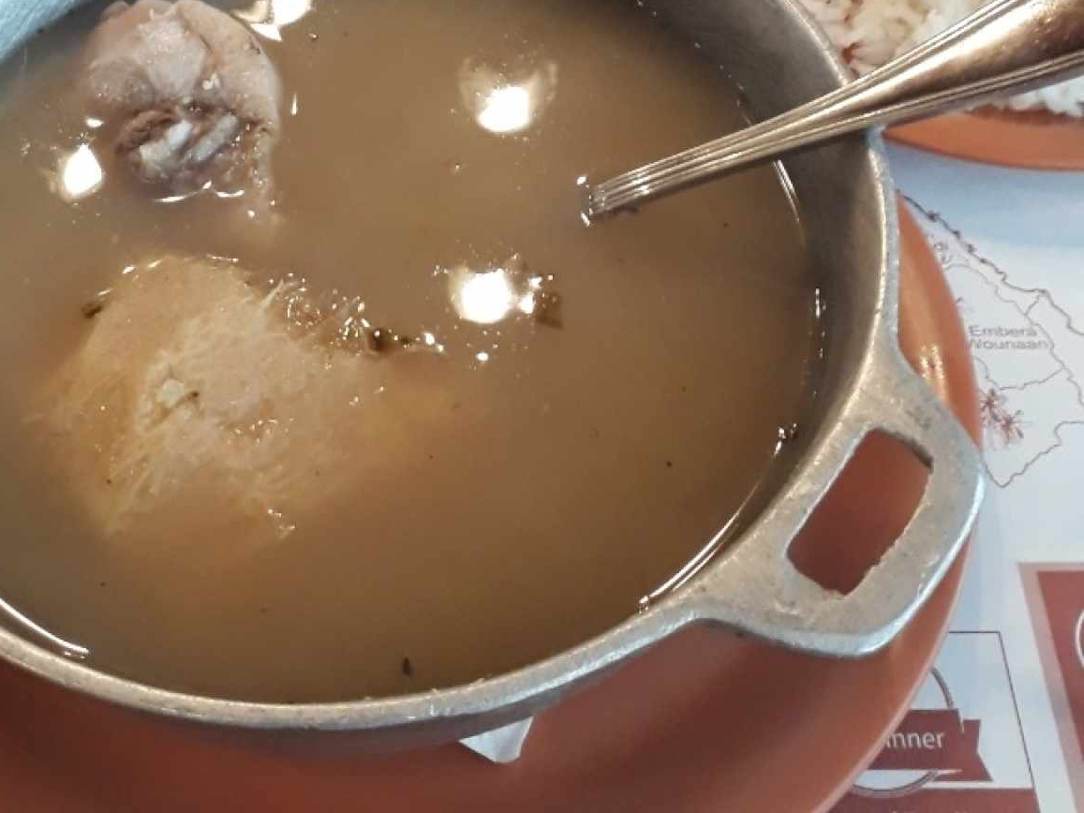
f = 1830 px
[INFO] depth reading for the pot handle at (899, 571) (mm): 330
